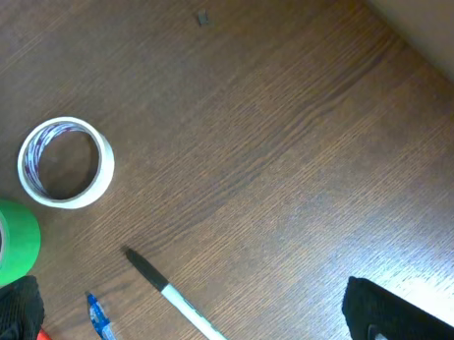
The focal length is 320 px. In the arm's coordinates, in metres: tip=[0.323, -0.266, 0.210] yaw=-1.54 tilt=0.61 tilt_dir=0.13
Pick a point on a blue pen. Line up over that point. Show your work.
Blue pen: at (101, 322)
Going straight down, the gripper lands at: (211, 251)
Gap right in the picture ≈ -0.104 m
Gap up in the picture ≈ -0.067 m
Picture right, in the arm's axes = (cos(yaw), sin(yaw)) = (cos(-1.54), sin(-1.54)) = (0.031, -1.000)
Picture up, in the arm's axes = (-sin(yaw), cos(yaw)) = (1.000, 0.031)
Move = gap right · picture right + gap up · picture up = -0.104 · (0.031, -1.000) + (-0.067) · (1.000, 0.031) = (-0.070, 0.102) m
New position = tip + move = (0.323, -0.266) + (-0.070, 0.102) = (0.253, -0.164) m
Distance to move = √((-0.070)² + 0.102²) = 0.124 m
Lined up already (within 0.02 m)? 0.124 ≥ 0.02, so no
